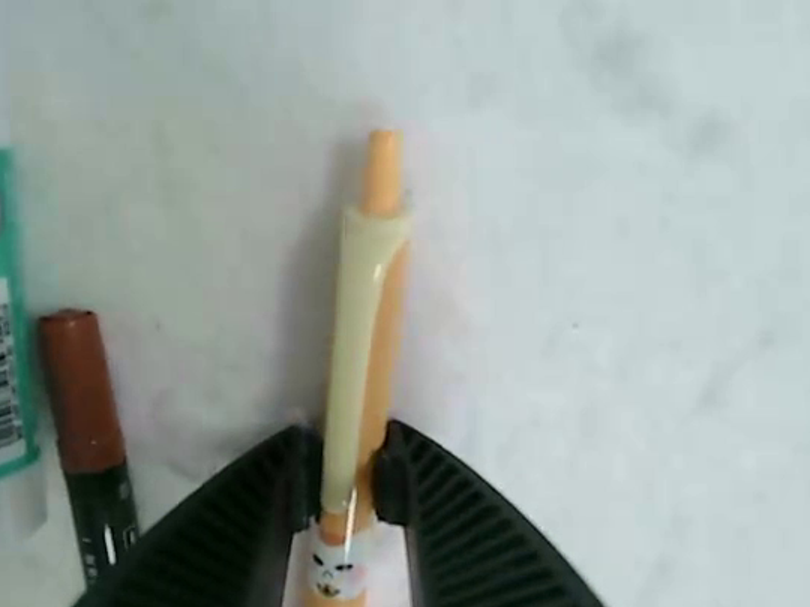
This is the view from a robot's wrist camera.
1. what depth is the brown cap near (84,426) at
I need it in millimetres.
Roughly 119 millimetres.
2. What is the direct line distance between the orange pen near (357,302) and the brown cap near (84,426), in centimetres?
Best guess: 5.3 centimetres.
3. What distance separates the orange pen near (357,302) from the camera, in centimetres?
Looks like 12.0 centimetres.
